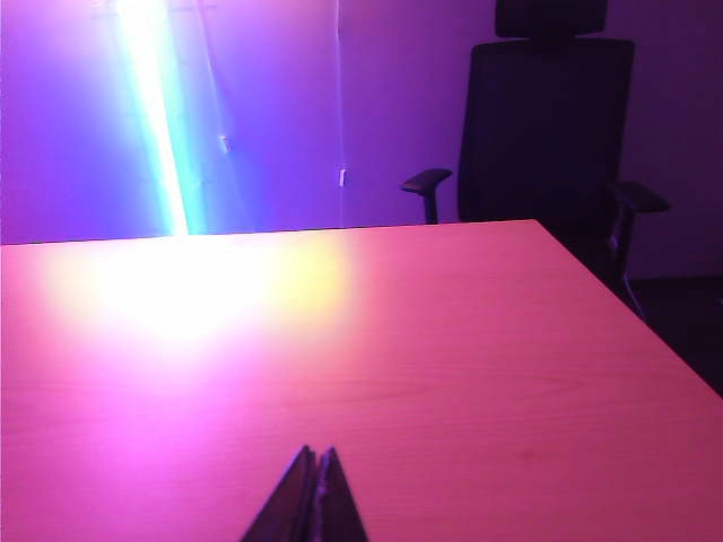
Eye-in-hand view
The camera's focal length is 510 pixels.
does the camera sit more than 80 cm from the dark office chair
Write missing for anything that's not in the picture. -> Yes.
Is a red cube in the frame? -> No.
